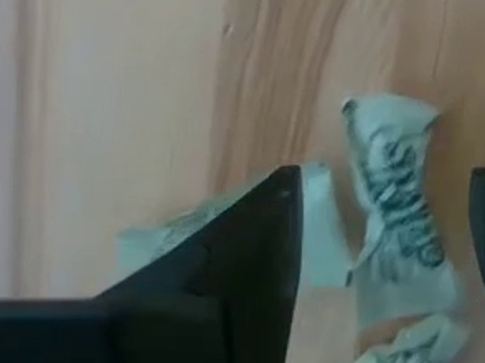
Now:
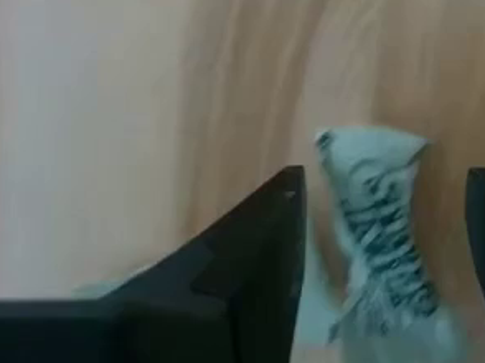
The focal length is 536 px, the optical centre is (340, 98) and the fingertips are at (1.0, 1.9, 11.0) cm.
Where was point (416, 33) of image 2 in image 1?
[434, 13]
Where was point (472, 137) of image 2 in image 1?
[482, 110]
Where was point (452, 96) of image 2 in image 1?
[466, 71]
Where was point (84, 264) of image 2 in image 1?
[125, 211]
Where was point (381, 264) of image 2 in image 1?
[396, 219]
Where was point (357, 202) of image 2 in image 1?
[376, 163]
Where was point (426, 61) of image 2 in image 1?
[442, 39]
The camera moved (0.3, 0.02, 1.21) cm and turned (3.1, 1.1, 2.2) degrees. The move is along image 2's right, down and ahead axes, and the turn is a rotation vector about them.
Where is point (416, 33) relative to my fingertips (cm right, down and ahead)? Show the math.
Match in image 1: (434, 13)
Lens distortion: small
Without the rotation = (434, 13) rotated by (-3.1, -1.1, -2.2) degrees = (420, 39)
Disparity in y = 39 - 33 = 6 px, too small to triangulate
Depth by eye: about 11.5 cm
Right of the camera = (x - centre x) * depth / focal length = (416 - 340) * 11.5 / 536 = 1.6 cm
Down from the camera = (y - centre y) * depth / focal length = (33 - 98) * 11.5 / 536 = -1.4 cm
Offset = (right, down, depth) - fingertips = (1.6, -1.4, 11.5) - (1.0, 1.9, 11.0) = (0.6, -3.3, 0.5) cm
Would closing now pinch that exact spot? no
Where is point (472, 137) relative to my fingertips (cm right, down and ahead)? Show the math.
Match in image 1: (482, 110)
Lens distortion: small
Without the rotation = (482, 110) rotated by (-3.1, -1.1, -2.2) degrees = (472, 134)
Disparity in y = 134 - 137 = -3 px, too small to triangulate
Depth by eye: about 11.5 cm
Right of the camera = (x - centre x) * depth / focal length = (472 - 340) * 11.5 / 536 = 2.8 cm
Down from the camera = (y - centre y) * depth / focal length = (137 - 98) * 11.5 / 536 = 0.8 cm
Offset = (right, down, depth) - fingertips = (2.8, 0.8, 11.5) - (1.0, 1.9, 11.0) = (1.8, -1.1, 0.5) cm
Would closing now pinch that exact spot? maybe
